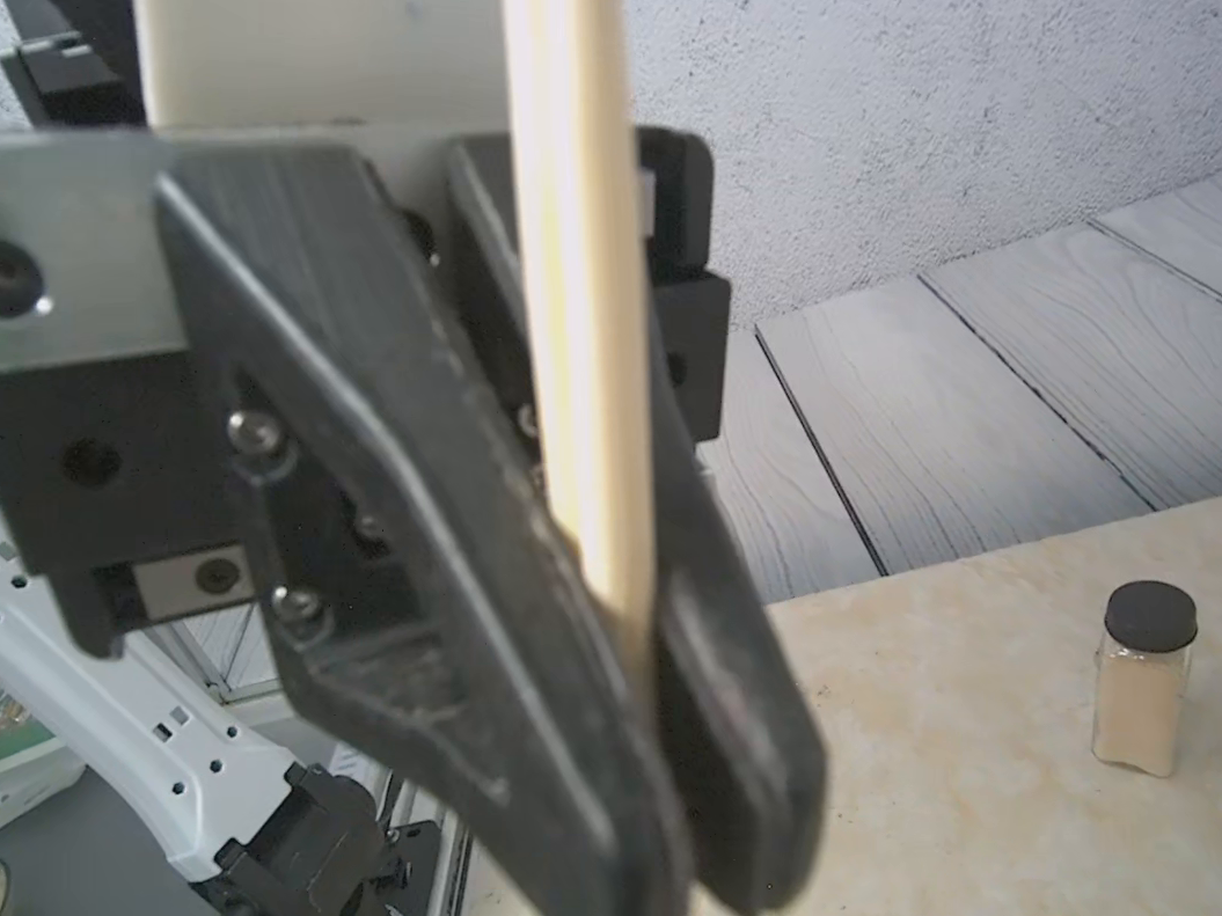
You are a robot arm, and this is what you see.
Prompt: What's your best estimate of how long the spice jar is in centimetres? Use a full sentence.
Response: In the real world, the longest dimension of the spice jar is about 10.7 cm.

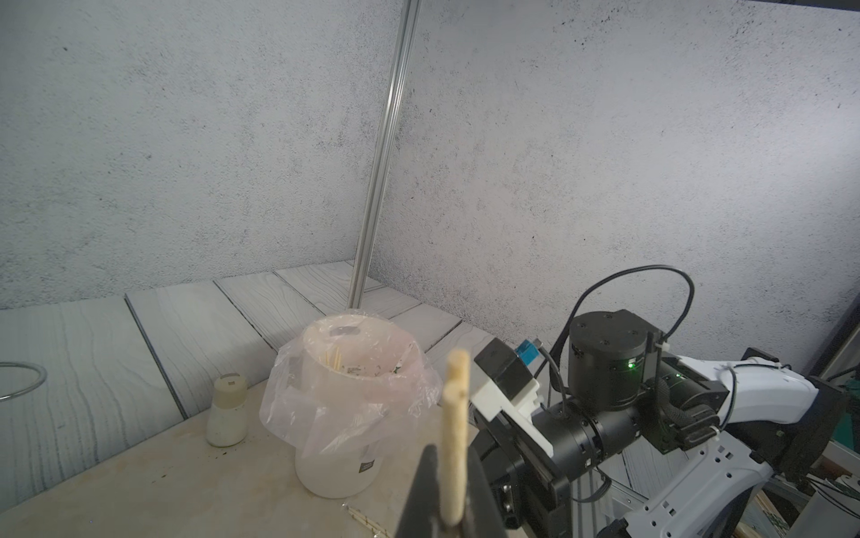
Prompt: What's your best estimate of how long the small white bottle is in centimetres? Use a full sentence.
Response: In the real world, the longest dimension of the small white bottle is about 12.0 cm.

